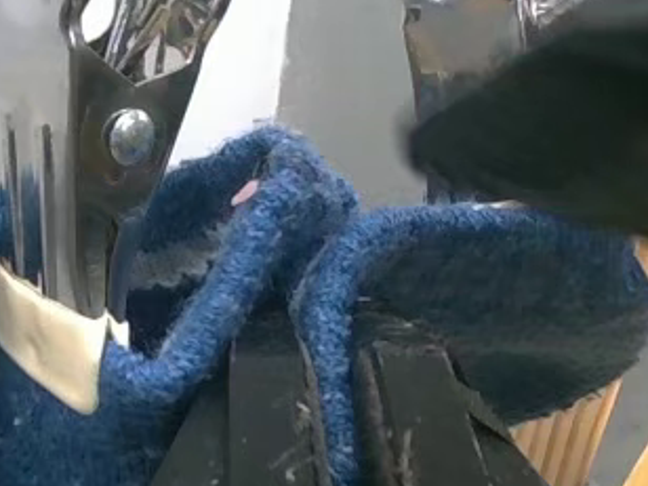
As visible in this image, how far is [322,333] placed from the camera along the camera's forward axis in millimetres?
82

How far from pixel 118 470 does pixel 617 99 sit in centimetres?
6.4

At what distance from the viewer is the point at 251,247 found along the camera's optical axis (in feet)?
0.282

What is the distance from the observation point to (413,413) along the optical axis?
70 mm

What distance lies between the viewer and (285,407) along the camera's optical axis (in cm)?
7.0

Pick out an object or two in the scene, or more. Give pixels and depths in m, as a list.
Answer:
- silver metal clip (53, 99): 0.083 m

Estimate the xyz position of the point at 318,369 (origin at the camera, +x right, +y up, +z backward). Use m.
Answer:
(-0.001, -0.012, -0.078)

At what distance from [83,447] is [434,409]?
4.3 centimetres

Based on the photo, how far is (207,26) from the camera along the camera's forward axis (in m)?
0.097

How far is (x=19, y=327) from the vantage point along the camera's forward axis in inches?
3.64

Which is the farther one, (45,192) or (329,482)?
(45,192)

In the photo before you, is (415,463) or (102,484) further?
(102,484)

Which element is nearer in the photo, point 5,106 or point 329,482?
point 329,482

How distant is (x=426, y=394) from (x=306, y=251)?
24mm

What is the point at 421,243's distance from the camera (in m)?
0.097

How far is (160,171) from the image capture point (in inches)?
3.62

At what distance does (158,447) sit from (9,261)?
3.1 centimetres

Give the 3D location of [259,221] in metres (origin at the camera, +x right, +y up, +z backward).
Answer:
(-0.007, 0.002, -0.087)
